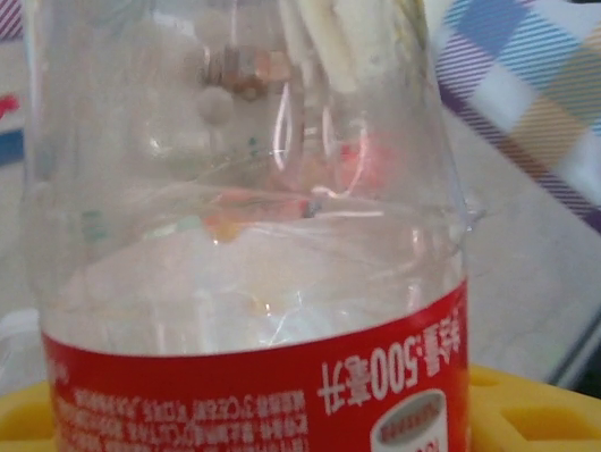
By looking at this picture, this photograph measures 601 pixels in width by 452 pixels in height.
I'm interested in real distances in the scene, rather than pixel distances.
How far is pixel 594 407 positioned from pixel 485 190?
602mm

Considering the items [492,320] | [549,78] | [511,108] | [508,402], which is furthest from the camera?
[511,108]

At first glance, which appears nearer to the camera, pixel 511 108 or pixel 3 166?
pixel 3 166

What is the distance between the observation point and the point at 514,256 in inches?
22.11

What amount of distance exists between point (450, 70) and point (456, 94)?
4.3 cm

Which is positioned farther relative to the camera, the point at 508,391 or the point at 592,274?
the point at 592,274

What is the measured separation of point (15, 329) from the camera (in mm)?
356

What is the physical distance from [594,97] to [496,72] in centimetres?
14.8

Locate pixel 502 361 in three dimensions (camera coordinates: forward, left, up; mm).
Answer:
(464, -207, -139)

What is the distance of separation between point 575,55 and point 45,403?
2.481 feet

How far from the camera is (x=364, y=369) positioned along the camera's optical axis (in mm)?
35

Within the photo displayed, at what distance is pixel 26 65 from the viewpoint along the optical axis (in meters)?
0.54

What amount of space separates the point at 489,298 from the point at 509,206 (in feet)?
0.56

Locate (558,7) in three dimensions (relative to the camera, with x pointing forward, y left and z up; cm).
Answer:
(62.0, -36.3, 30.7)

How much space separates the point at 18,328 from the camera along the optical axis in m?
0.36

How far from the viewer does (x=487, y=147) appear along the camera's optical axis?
2.267 feet

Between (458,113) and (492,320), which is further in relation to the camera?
(458,113)

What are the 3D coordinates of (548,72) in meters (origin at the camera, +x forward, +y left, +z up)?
(0.664, -0.371, 0.230)

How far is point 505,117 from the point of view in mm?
739

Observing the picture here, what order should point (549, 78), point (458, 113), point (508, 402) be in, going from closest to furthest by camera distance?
point (508, 402), point (549, 78), point (458, 113)

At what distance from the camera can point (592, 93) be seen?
24.93 inches

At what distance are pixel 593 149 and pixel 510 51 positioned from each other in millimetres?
192

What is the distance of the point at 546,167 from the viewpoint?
0.72 meters
